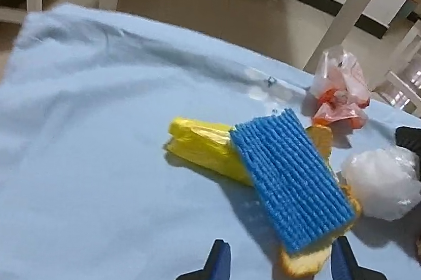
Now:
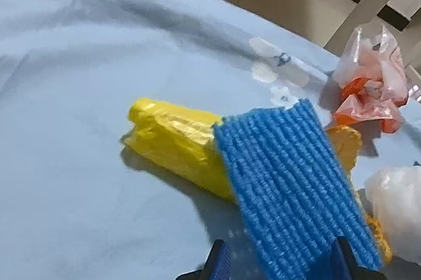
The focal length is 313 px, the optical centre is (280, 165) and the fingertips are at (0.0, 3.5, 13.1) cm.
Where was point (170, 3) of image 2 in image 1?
[182, 46]
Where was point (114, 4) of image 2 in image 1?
[139, 49]
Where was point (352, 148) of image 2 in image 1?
[327, 140]
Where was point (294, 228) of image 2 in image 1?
[289, 192]
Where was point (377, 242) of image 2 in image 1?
[349, 201]
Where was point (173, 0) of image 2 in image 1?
[184, 43]
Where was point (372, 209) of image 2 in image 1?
[345, 181]
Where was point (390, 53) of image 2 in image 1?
[351, 68]
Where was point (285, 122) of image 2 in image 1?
[277, 125]
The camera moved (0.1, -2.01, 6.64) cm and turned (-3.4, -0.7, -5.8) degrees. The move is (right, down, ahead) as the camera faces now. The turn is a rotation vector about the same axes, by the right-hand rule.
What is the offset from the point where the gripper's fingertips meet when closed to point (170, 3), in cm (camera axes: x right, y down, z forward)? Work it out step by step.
Same point in image 1: (182, 46)
Lens distortion: too large to triangulate
Depth by eye ≈ 17.6 cm
Right of the camera ≈ -7.2 cm
Down from the camera ≈ -10.7 cm
From the fingertips = (right, down, depth) - fingertips = (-7.2, -10.7, 17.6) - (0.0, 3.5, 13.1) = (-7.2, -14.2, 4.5) cm
Between the fingers? no
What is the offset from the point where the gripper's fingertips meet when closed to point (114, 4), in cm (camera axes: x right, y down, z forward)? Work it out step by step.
Same point in image 1: (139, 49)
Lens distortion: too large to triangulate
Depth by eye ≈ 15.8 cm
Right of the camera ≈ -10.5 cm
Down from the camera ≈ -10.2 cm
From the fingertips = (right, down, depth) - fingertips = (-10.5, -10.2, 15.8) - (0.0, 3.5, 13.1) = (-10.5, -13.7, 2.7) cm
Between the fingers? no
